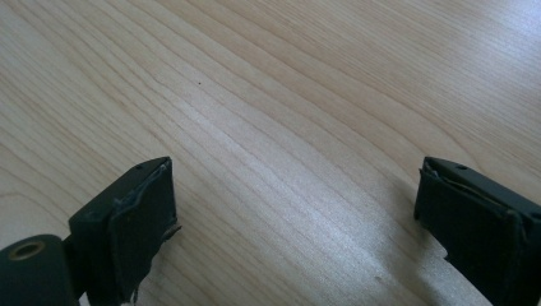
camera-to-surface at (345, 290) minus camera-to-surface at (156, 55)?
approx. -44 mm
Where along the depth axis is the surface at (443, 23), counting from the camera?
approx. 140 mm
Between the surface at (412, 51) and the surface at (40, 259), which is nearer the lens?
the surface at (40, 259)
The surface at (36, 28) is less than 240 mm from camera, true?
yes
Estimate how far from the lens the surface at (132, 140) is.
approx. 115 mm
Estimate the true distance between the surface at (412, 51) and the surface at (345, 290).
approx. 111 mm
